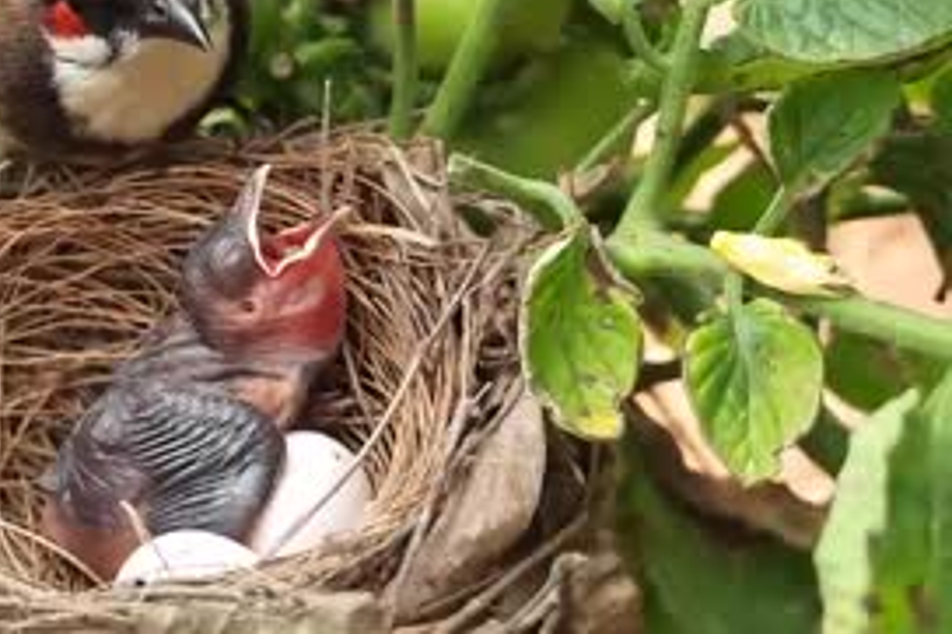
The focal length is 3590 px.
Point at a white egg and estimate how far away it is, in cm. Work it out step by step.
Position in the image: (183, 558)
Opposite edges: (120, 569), (250, 551)
Apparent size = √((250 − 120)² + (569 − 551)²) = 131 px
True size ≈ 2.1 cm
Distance = focal length × true size ÷ apparent size = 3590 × 2.1 ÷ 131 = 57.5 cm
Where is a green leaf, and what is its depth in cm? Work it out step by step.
Position in the image: (579, 341)
Opposite edges: (561, 239), (596, 439)
Apparent size = √((596 − 561)² + (439 − 239)²) = 203 px
True size ≈ 2.9 cm
Distance = focal length × true size ÷ apparent size = 3590 × 2.9 ÷ 203 = 51.3 cm
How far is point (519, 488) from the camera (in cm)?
53.3
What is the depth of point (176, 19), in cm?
60.1
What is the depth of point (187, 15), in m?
0.60
